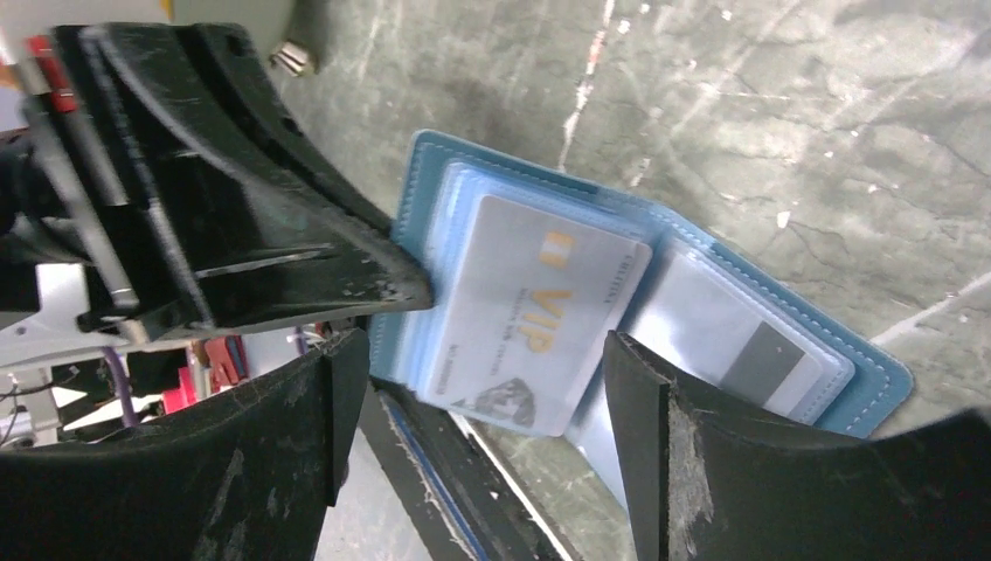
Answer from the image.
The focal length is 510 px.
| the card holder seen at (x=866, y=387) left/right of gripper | right |
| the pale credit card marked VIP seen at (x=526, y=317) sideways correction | 0.5 inches to the right |
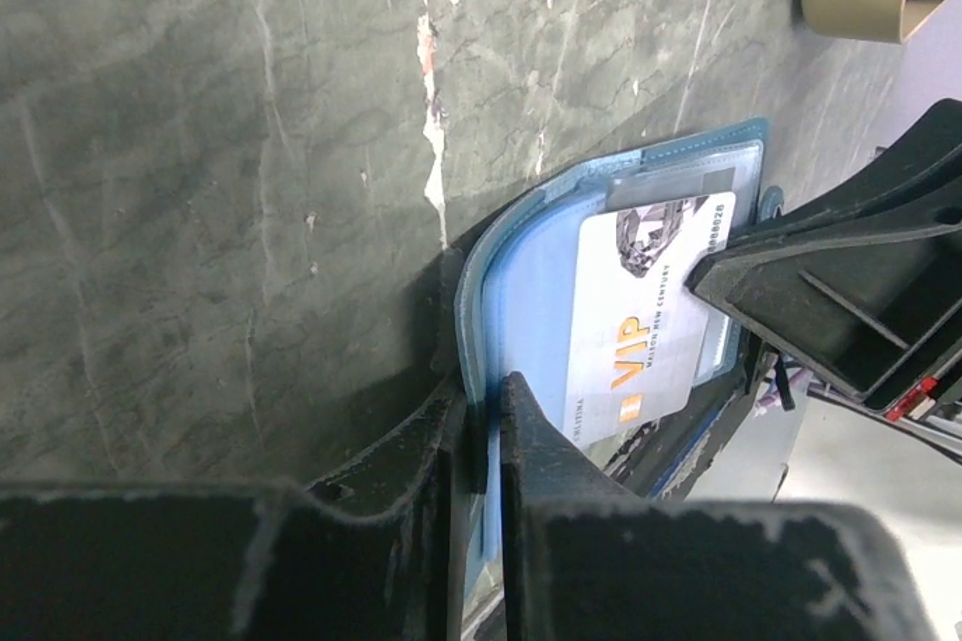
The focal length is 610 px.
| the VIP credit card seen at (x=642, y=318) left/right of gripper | right |
